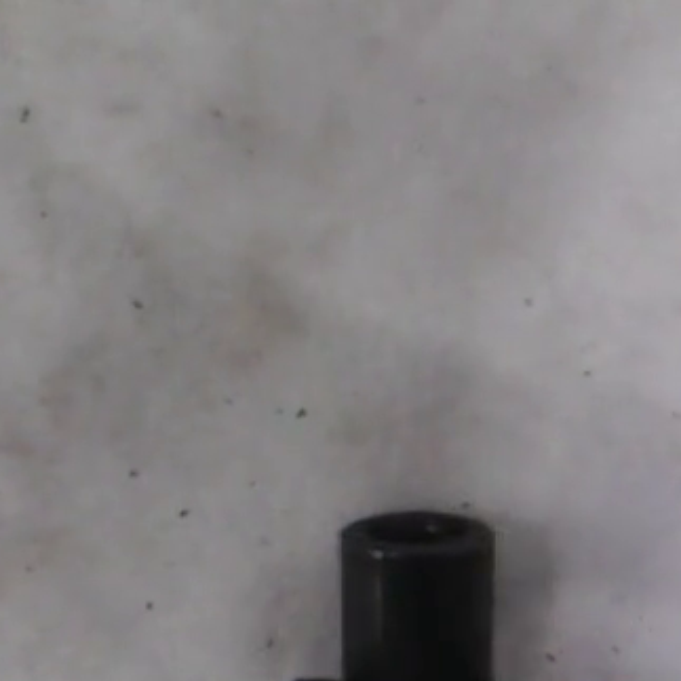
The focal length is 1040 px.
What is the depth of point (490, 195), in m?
0.123
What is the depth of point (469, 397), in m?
0.126
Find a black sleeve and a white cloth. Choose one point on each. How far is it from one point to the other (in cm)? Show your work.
Black sleeve: at (418, 614), depth ≈ 11.1 cm
White cloth: at (49, 319), depth ≈ 12.3 cm
Offset across the image ≈ 5.4 cm
Depth offset = 12.3 − 11.1 = 1.2 cm
Distance = √(offset across the image² + depth offset²) = √(5.4² + 1.2²) = 5.5 cm
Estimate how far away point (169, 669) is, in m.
0.129
